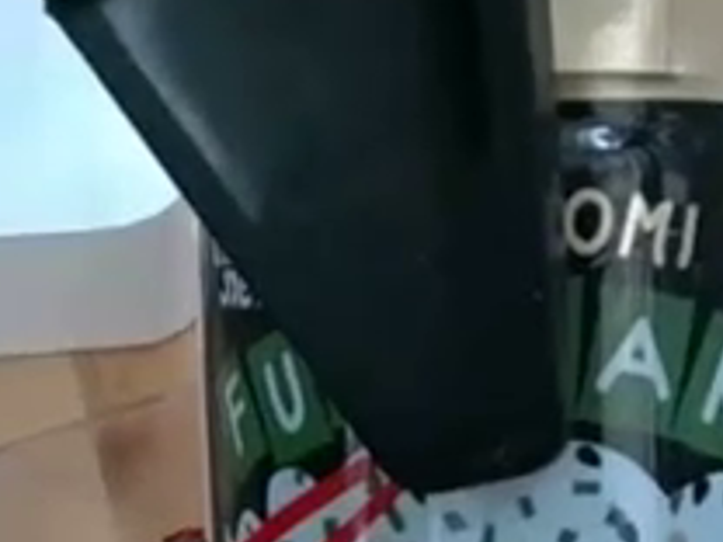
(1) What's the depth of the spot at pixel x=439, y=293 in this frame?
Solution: Close to 2.8 inches.
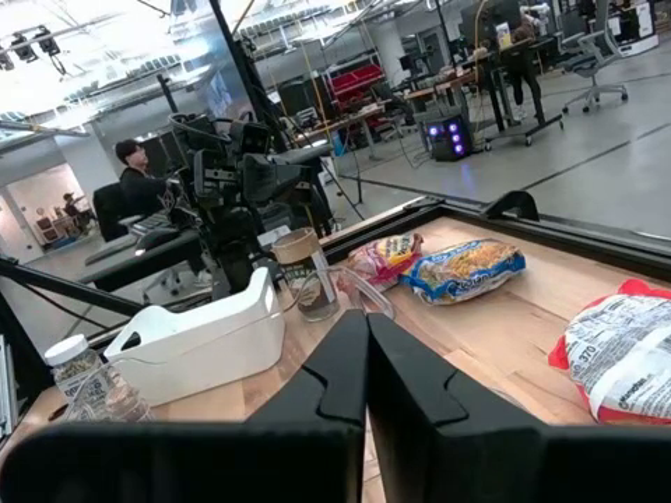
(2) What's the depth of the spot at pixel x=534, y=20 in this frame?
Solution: Close to 181.7 inches.
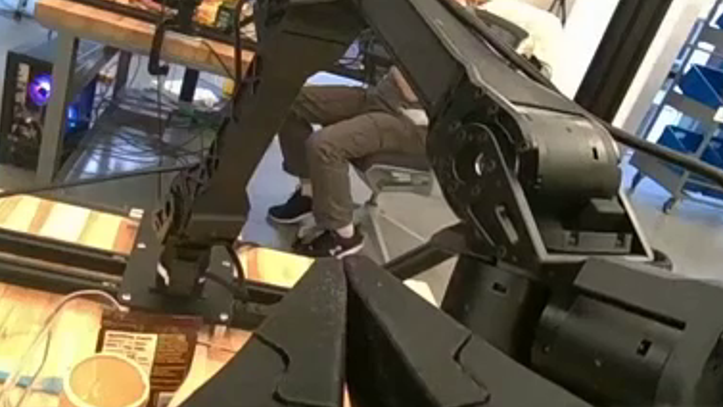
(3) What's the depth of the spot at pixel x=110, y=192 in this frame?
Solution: Close to 84.9 inches.
